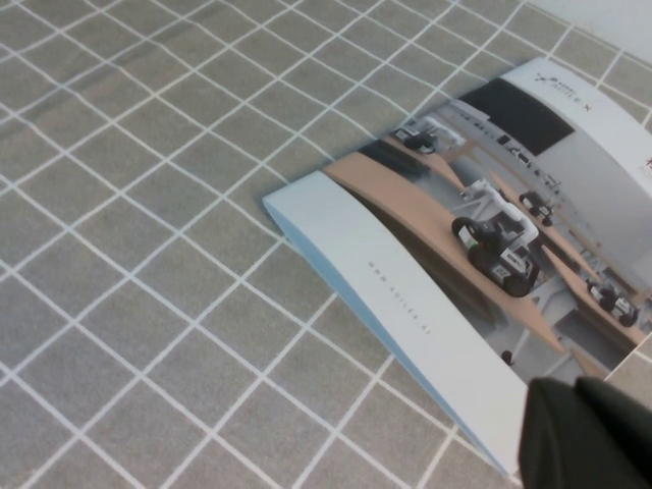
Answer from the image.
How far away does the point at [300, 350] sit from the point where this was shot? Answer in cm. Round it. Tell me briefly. From the lens, the point at [300, 350] is about 34 cm away.
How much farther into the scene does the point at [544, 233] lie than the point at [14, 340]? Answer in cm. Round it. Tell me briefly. Measured from the camera, the point at [544, 233] sits behind the point at [14, 340] by 8 cm.
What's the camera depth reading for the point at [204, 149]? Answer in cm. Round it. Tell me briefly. The point at [204, 149] sits 42 cm from the camera.
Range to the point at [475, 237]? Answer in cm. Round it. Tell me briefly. The range from the camera to the point at [475, 237] is 39 cm.
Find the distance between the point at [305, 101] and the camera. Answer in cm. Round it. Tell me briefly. Relative to the camera, the point at [305, 101] sits at a depth of 46 cm.
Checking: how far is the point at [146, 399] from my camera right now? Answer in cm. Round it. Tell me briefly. The z-distance from the camera to the point at [146, 399] is 31 cm.
